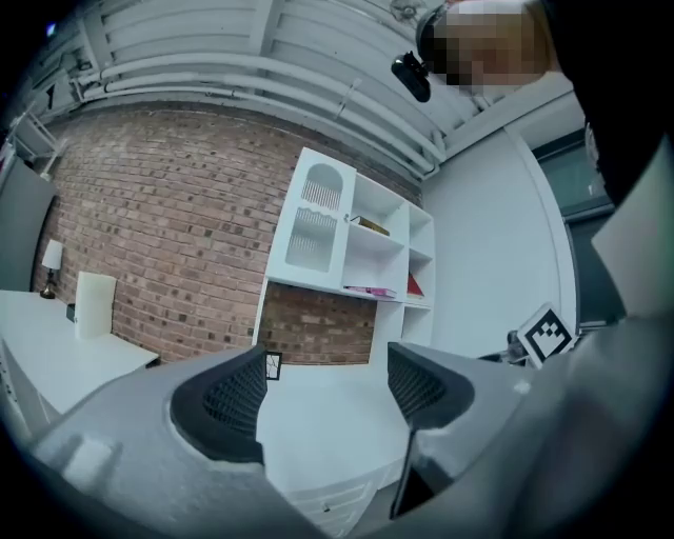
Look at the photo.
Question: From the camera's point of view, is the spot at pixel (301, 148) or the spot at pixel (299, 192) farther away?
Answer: spot at pixel (301, 148)

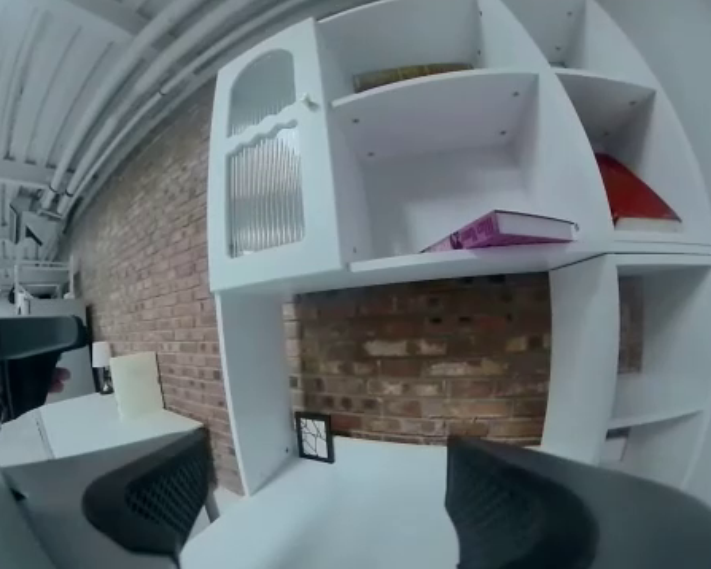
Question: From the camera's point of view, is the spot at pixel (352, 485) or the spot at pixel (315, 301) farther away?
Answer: spot at pixel (315, 301)

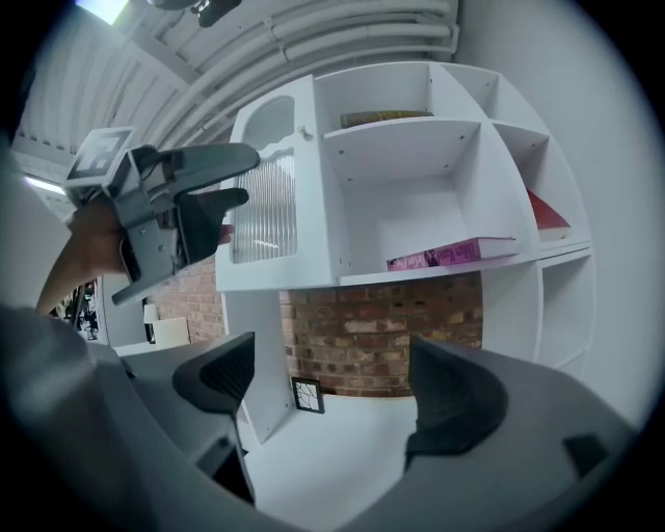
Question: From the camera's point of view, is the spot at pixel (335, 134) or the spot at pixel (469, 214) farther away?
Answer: spot at pixel (469, 214)

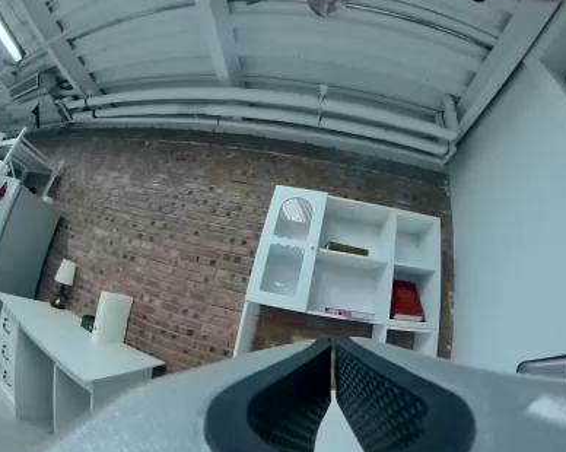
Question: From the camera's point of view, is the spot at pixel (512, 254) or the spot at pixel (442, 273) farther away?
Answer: spot at pixel (442, 273)

